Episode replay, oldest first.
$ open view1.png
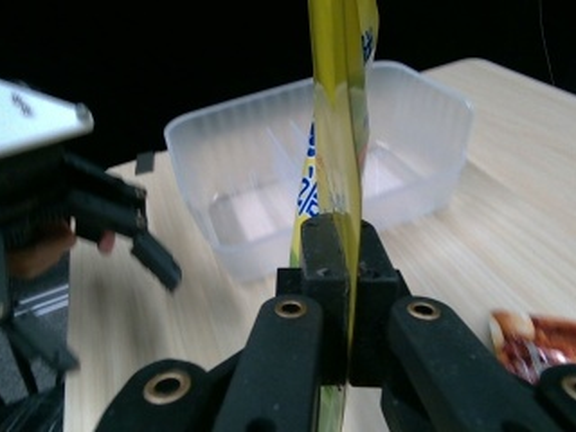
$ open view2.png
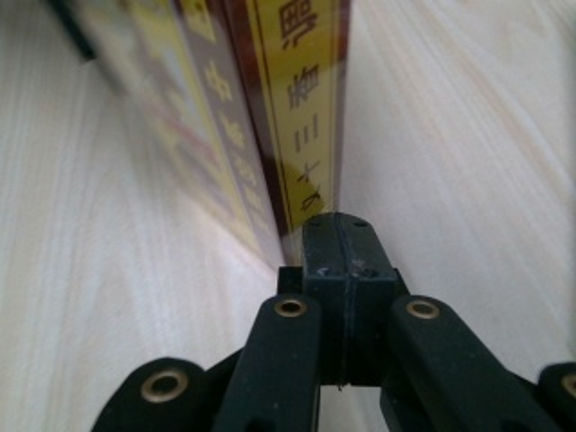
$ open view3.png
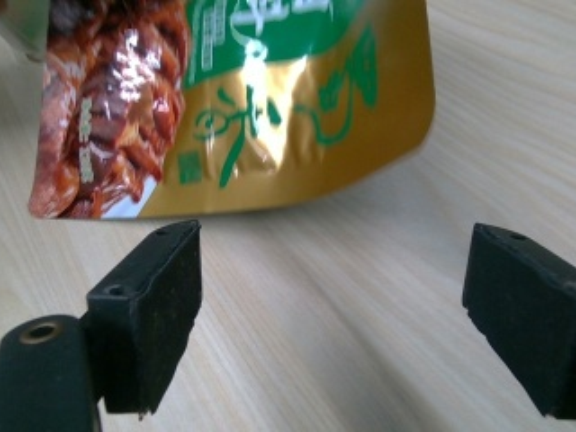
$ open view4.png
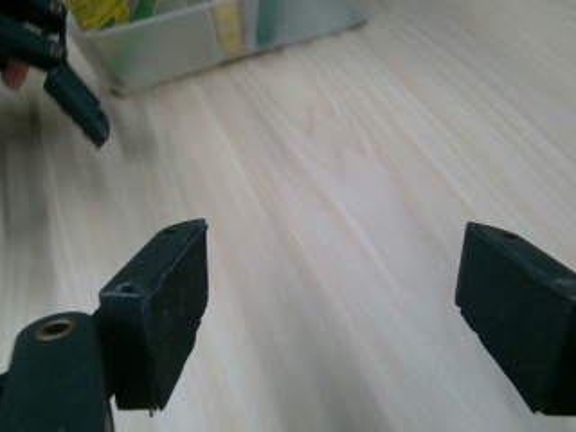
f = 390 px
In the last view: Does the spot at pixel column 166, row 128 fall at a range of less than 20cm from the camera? No.
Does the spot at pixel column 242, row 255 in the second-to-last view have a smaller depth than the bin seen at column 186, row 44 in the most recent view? Yes.
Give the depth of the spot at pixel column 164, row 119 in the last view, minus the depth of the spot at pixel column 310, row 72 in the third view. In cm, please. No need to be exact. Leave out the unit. 11
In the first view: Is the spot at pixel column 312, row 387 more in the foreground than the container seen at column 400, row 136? Yes.
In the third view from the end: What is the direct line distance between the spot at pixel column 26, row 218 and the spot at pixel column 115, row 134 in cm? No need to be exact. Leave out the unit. 5
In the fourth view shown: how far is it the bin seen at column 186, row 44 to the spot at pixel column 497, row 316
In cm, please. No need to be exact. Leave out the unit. 25
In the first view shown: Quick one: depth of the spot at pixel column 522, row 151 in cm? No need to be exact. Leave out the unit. 41
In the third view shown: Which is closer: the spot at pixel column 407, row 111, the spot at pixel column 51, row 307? spot at pixel column 407, row 111
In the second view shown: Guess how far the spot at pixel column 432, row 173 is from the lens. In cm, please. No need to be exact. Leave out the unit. 14
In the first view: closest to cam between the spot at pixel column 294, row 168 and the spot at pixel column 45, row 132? spot at pixel column 45, row 132
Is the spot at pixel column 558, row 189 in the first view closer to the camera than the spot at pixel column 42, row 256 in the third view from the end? No.
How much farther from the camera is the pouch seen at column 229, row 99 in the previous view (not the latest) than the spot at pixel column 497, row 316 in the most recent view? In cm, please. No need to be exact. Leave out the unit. 8
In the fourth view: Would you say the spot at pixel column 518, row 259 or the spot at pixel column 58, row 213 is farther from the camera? spot at pixel column 58, row 213
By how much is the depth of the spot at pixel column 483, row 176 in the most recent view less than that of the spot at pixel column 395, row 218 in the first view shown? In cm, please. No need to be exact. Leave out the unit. 12
